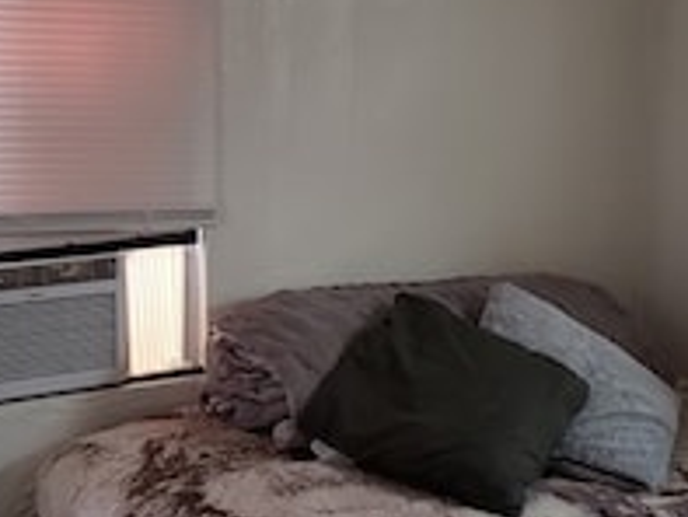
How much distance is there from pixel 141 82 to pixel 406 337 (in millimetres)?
758

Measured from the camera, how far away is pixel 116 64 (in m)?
3.13

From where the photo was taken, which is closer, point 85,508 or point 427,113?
point 85,508

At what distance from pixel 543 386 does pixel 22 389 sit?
1060 mm

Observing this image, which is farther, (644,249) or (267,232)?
(644,249)

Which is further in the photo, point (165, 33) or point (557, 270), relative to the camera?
point (557, 270)

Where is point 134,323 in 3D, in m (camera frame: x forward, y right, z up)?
(3.31, -0.45, -0.14)

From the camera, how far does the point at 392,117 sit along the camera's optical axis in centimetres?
357

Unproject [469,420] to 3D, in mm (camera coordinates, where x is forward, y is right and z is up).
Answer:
(3008, 239, -312)

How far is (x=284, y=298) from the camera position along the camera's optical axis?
11.0ft

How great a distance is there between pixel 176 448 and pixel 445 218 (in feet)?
3.18

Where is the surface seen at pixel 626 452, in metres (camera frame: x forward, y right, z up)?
(3.15, 0.56, -0.39)

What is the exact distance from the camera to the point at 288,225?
3455mm

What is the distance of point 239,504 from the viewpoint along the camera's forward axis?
2.83m

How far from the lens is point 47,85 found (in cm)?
306

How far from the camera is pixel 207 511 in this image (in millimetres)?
2803

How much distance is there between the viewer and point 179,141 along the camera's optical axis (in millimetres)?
3241

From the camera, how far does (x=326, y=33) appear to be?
3432 mm

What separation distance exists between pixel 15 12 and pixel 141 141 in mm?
381

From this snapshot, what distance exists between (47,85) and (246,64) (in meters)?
0.47

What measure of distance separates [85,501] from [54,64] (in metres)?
0.86
